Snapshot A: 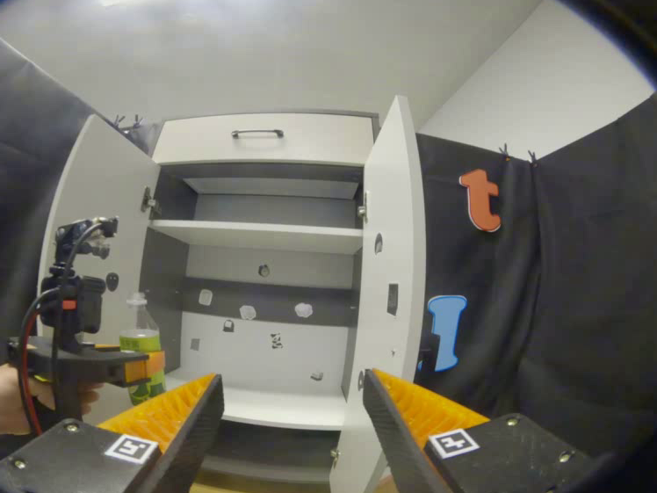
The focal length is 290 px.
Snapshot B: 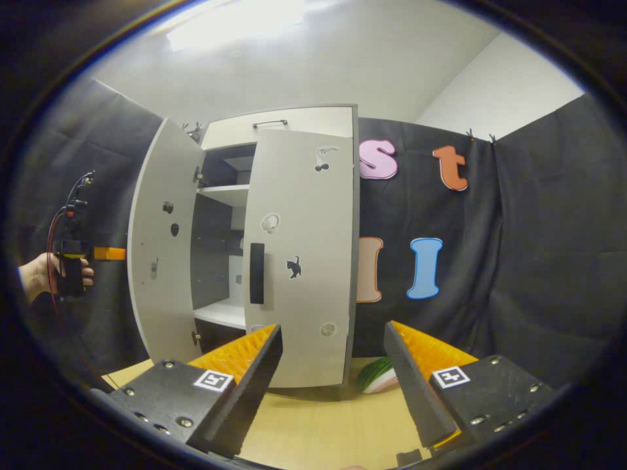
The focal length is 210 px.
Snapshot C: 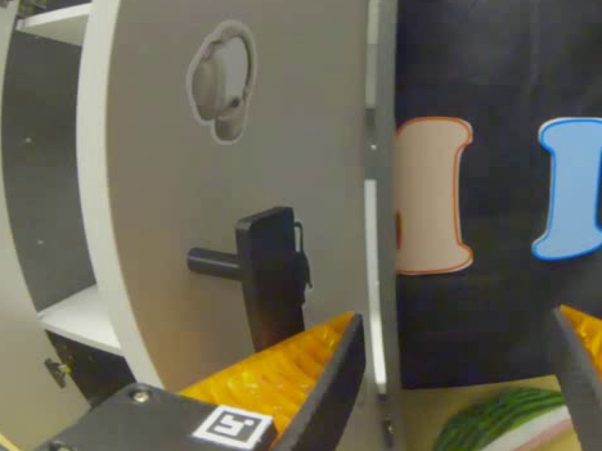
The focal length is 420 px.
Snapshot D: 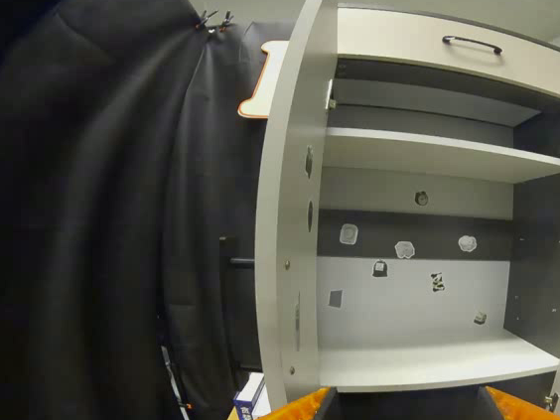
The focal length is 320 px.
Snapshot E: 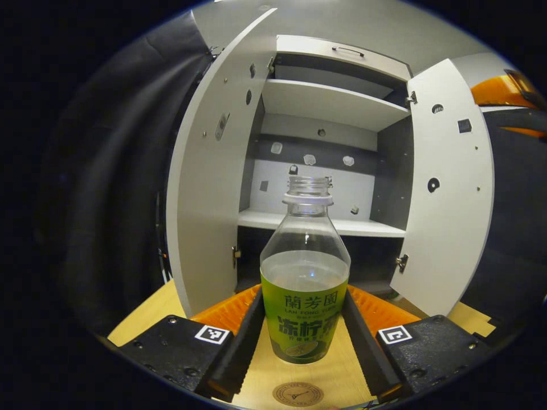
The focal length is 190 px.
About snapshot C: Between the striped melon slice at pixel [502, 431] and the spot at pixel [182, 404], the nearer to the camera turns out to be the spot at pixel [182, 404].
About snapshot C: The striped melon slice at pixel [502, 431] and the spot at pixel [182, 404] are 26.3 in apart.
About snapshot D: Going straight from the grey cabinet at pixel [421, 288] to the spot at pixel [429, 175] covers 12.0 in.
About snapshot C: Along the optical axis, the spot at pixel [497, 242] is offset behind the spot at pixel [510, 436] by 6.6 in.
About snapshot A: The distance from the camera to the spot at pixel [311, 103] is 91.0 in.
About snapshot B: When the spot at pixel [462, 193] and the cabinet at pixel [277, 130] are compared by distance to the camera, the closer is the cabinet at pixel [277, 130].
